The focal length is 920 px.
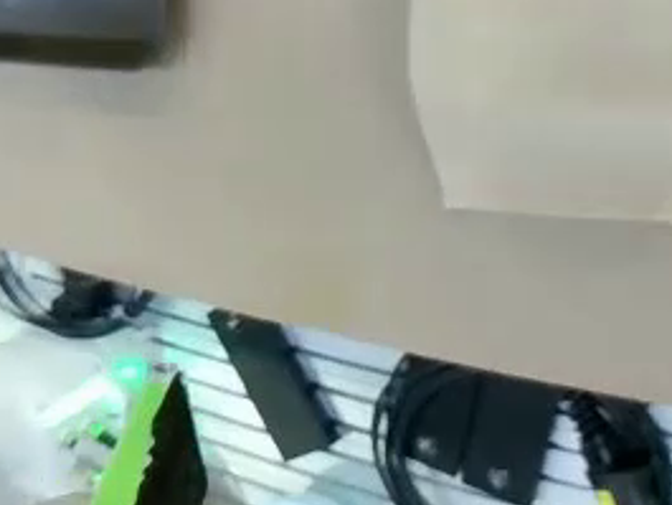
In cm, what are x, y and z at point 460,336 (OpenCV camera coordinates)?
(7.1, 4.9, 52.6)

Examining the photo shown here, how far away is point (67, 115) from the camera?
654 mm

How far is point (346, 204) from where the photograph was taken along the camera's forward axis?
54.4cm

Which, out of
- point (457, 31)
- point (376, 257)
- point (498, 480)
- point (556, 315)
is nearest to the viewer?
point (457, 31)

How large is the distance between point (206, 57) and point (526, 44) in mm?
221

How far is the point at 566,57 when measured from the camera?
0.431 metres

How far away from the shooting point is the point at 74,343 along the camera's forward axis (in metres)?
0.900

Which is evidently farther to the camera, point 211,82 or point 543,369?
point 211,82

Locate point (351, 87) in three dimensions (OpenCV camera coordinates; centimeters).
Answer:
(0.8, -9.4, 52.0)

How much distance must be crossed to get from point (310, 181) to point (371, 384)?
0.257 metres

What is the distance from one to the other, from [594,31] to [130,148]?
0.339 m

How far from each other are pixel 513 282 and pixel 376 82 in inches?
5.33

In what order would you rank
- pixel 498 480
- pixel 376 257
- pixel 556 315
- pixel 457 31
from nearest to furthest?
pixel 457 31, pixel 556 315, pixel 376 257, pixel 498 480

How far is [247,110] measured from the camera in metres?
0.564

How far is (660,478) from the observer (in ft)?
2.027

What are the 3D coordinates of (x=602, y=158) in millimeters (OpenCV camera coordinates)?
(133, -46, 447)

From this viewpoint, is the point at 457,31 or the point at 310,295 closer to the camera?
the point at 457,31

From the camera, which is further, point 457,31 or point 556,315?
point 556,315

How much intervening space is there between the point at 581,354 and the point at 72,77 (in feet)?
1.319

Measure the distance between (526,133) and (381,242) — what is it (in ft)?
0.392

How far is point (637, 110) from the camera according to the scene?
16.37 inches

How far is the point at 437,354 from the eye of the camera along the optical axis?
0.537 metres

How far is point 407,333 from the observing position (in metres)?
0.545
